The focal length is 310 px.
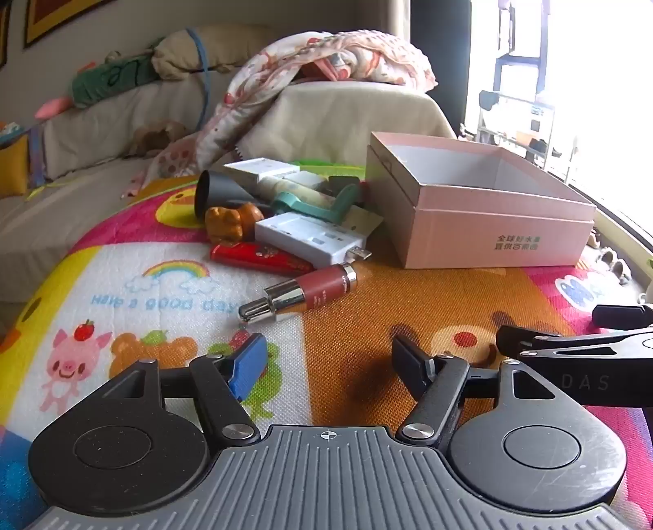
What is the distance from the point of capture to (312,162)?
17.86 inches

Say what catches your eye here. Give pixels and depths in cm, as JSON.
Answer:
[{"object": "brown bear figurine", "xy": [229, 220], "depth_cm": 23.3}, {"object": "sofa", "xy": [102, 122], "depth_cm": 82.1}, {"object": "dark cone-shaped nozzle", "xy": [220, 194], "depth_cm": 25.6}, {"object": "floral blanket", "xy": [327, 57], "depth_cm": 39.9}, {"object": "teal handle", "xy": [318, 210], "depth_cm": 25.7}, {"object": "white battery charger", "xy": [310, 235], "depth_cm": 22.2}]

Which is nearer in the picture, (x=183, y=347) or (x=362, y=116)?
(x=183, y=347)

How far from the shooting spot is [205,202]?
0.275 metres

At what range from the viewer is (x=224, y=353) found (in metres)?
0.159

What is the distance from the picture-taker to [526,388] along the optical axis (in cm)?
7.2

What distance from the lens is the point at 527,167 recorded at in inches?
11.80

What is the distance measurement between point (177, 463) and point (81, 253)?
285 mm

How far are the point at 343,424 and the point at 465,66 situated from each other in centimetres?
114.8

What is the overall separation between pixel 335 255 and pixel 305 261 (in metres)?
0.024

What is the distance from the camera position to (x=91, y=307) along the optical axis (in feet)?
0.562

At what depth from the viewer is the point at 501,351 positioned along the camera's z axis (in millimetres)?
154

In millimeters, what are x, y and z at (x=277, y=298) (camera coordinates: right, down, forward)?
(-28, 16, 169)

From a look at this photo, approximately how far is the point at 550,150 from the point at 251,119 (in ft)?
6.370

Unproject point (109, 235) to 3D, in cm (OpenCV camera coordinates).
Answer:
(-22.3, -3.4, 25.5)

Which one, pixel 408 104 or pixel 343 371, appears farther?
pixel 408 104

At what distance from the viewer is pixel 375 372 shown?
0.152 metres

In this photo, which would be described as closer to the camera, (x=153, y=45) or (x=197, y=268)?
(x=197, y=268)
